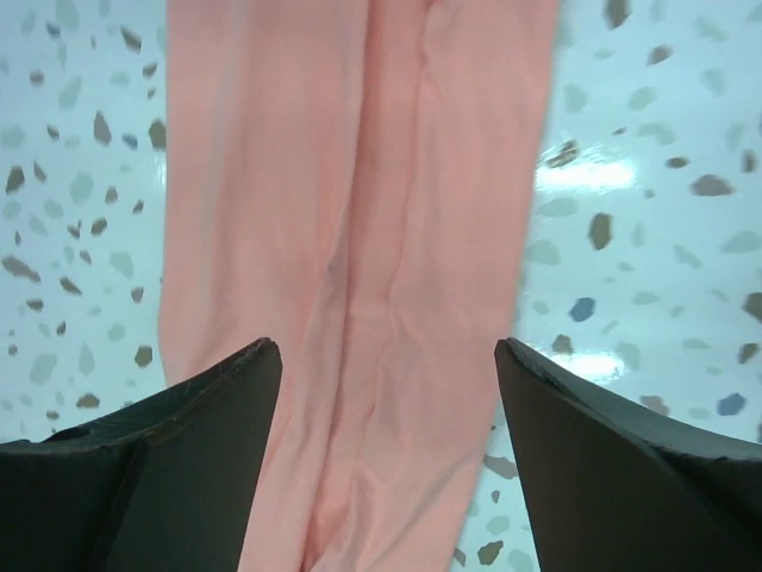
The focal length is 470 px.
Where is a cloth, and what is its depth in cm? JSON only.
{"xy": [355, 137], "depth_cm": 27.1}
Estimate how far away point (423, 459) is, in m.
0.296
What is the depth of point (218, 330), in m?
0.303
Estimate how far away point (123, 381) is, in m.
0.319
